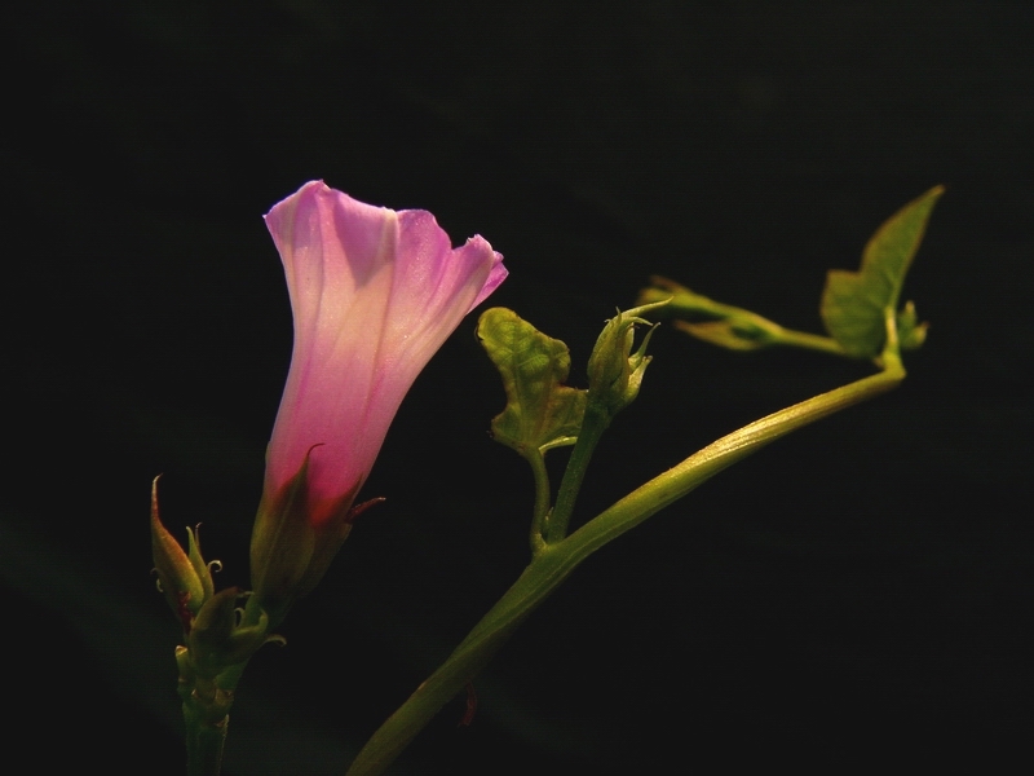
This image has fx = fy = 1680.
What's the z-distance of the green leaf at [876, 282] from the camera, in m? It's roughly 0.096 metres from the lens.
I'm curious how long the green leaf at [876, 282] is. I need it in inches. Somewhere around 0.4 inches.
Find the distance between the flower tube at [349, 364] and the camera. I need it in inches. Somewhere near 3.1 inches.
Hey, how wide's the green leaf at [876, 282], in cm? About 0.6 centimetres.
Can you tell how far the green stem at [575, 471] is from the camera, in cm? 8.0 centimetres or so.
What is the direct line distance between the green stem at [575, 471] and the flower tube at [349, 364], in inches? The distance is about 0.5 inches.
